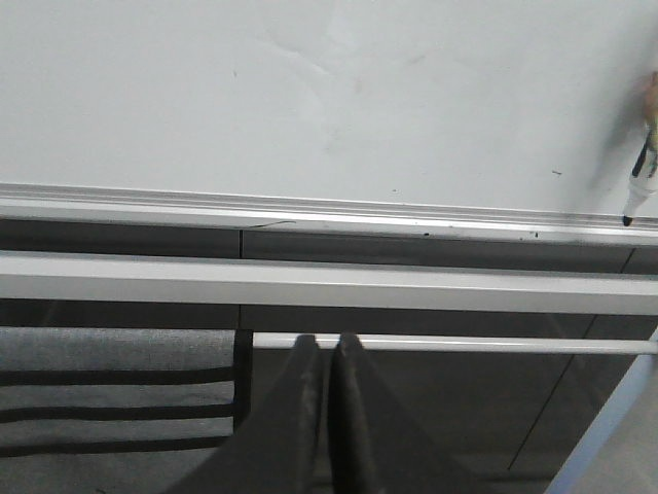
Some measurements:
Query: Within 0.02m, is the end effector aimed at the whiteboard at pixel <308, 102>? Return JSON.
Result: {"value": false}
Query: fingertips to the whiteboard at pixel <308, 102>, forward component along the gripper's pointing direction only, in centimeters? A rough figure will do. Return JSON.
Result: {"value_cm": 15}
